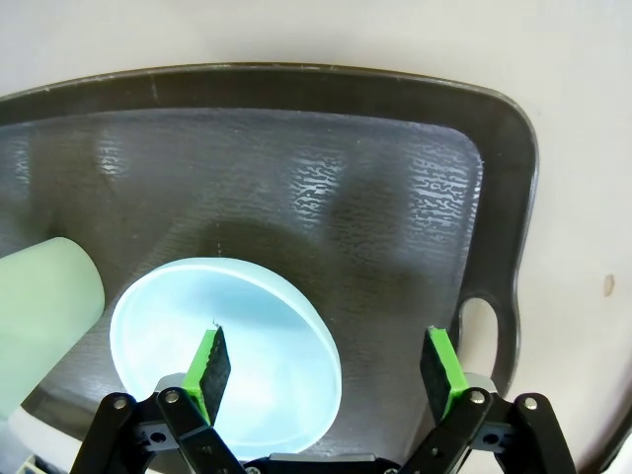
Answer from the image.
The tray near <346, 197> is how far from the camera? [cm] Answer in a sentence. The camera sees the tray near <346, 197> at a depth of 17 cm.
For this image, determine the depth of the light blue bowl near <247, 336>. [cm] Answer in a sentence. The distance from the camera to the light blue bowl near <247, 336> is 17 cm.
The light blue bowl near <247, 336> from the tray near <346, 197>, distance? [cm] Answer in a sentence. The straight-line distance between the light blue bowl near <247, 336> and the tray near <346, 197> is 8 cm.
In this picture, how far from the camera is the spot at pixel <39, 249>? [cm] Answer in a sentence. The scene depth at the spot at pixel <39, 249> is 17 cm.
From the camera's point of view, which is nearer: the spot at pixel <537, 171> or the spot at pixel <381, 120>? Answer in a sentence. The spot at pixel <537, 171> and the spot at pixel <381, 120> differ in depth, and the closer of them is the spot at pixel <537, 171>.
Please determine how far apart the spot at pixel <535, 282> and the spot at pixel <393, 31> are. [cm] Answer in a sentence. The spot at pixel <393, 31> lies at a distance from the spot at pixel <535, 282> of about 16 cm.
Let me know the depth of the spot at pixel <535, 282>. [cm] Answer in a sentence. The spot at pixel <535, 282> is at a depth of 18 cm.
